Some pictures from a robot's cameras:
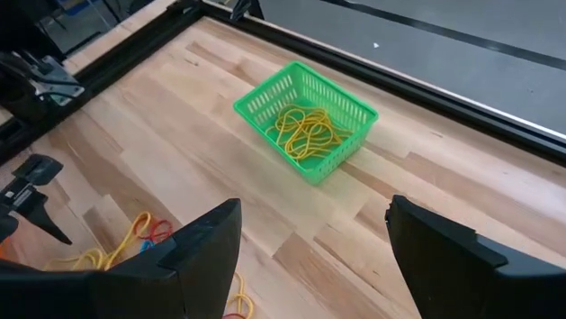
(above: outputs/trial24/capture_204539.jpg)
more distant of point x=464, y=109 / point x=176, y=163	point x=176, y=163
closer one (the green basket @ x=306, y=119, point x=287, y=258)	point x=287, y=258
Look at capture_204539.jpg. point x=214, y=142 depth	431 mm
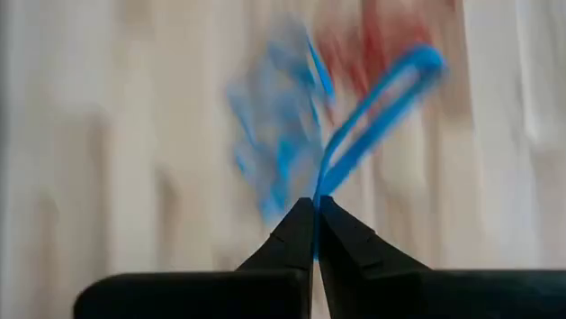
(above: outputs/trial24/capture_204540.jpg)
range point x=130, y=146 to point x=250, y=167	103 mm
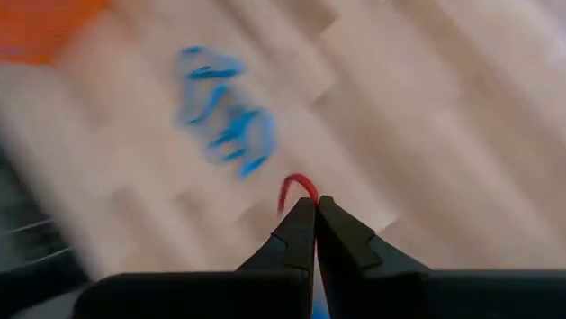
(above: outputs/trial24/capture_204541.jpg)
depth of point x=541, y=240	263 mm
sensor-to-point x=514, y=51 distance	267 mm
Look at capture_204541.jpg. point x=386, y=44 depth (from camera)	291 mm
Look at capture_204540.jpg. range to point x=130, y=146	247 mm
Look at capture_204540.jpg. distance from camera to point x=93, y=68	252 mm
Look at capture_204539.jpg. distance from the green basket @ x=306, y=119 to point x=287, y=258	185 mm
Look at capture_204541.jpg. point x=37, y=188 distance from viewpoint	378 mm
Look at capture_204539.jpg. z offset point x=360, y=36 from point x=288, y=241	1553 mm
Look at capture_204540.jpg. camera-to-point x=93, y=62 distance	252 mm
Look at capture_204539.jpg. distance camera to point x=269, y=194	367 mm
